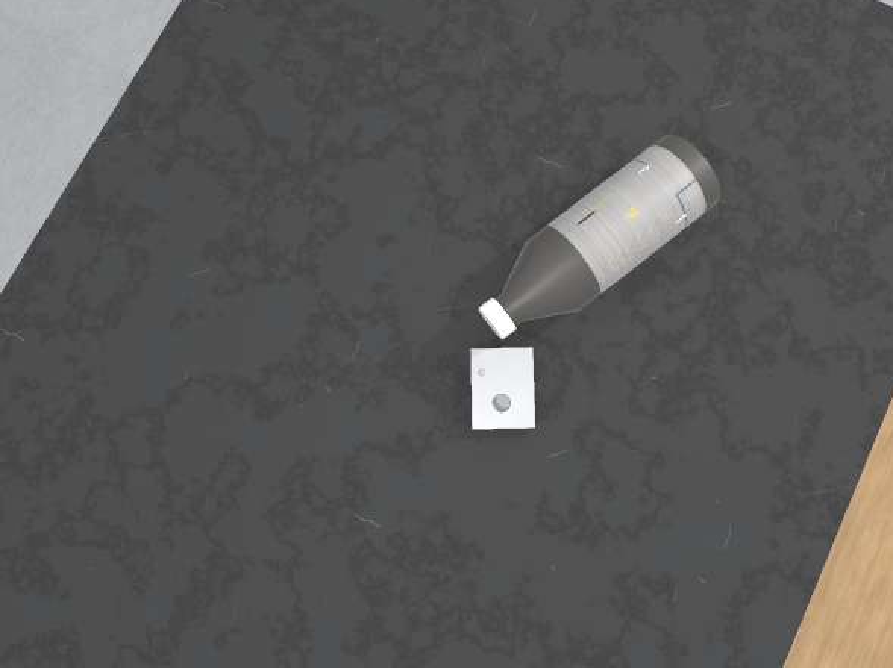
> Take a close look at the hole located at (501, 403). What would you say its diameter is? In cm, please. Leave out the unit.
1.4
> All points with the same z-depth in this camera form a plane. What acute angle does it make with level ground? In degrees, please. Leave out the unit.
7
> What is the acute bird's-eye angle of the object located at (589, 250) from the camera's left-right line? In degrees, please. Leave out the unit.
37
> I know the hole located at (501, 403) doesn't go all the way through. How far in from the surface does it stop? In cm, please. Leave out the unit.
1.0
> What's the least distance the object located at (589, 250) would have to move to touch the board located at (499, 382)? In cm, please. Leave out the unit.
1.3
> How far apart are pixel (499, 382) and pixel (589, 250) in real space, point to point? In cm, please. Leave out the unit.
12.3
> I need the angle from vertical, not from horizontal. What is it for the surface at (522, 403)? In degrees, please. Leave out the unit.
90
